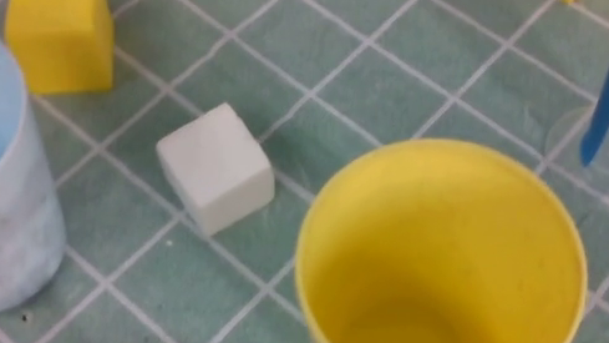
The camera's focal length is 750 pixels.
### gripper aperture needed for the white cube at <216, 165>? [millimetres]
Around 39 millimetres across.

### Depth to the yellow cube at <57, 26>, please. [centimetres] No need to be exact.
It's roughly 34 centimetres from the lens.

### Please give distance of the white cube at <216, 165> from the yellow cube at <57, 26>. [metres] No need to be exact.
About 0.10 metres.

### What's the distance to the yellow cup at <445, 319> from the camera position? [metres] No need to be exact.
I'd say 0.31 metres.

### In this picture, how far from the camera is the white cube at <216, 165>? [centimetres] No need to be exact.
31 centimetres from the camera.

